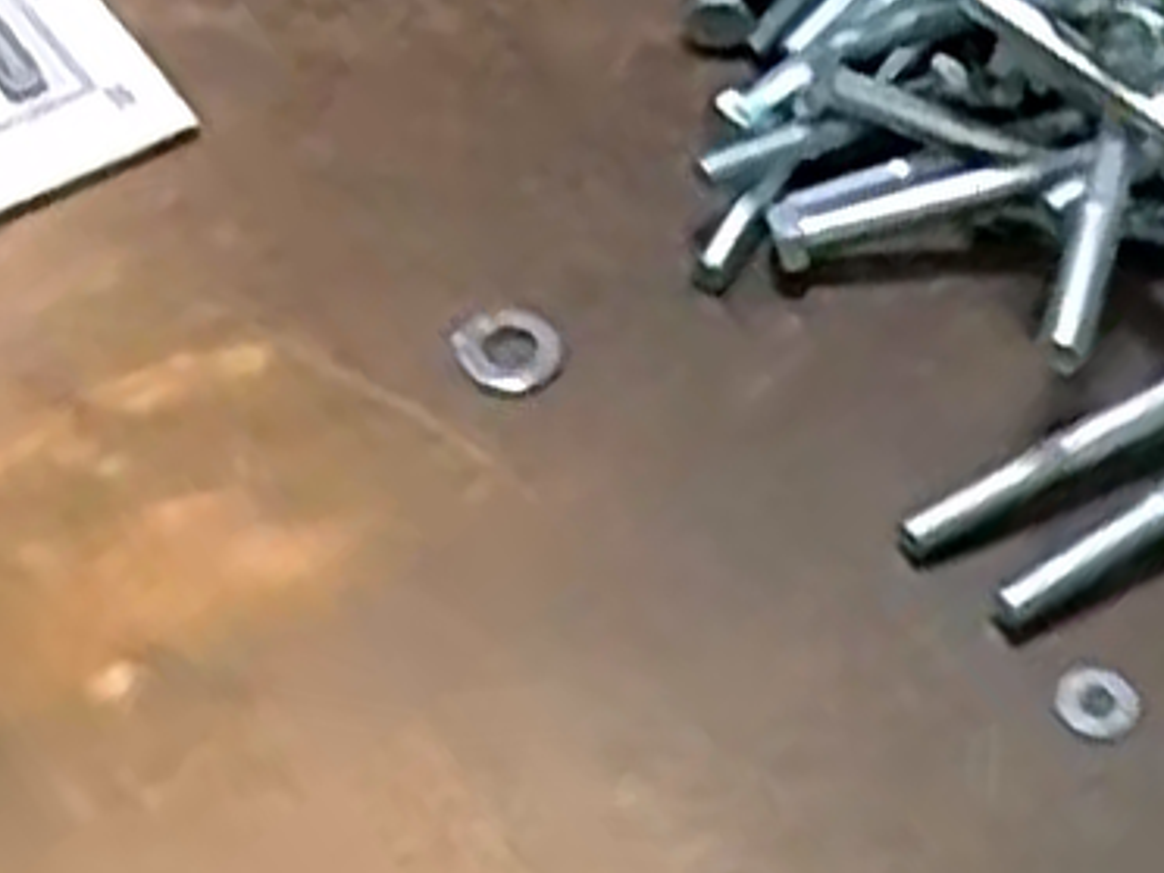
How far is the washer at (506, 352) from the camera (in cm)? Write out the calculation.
Endpoints: (451, 350), (565, 350)
True size ~ 2.6 cm
Size in the image = 565 - 451 = 114 px
Focal length ~ 2130 px
Distance from the camera = focal length * true size / size in the image = 2130 * 2.6 / 114 = 48.6 cm
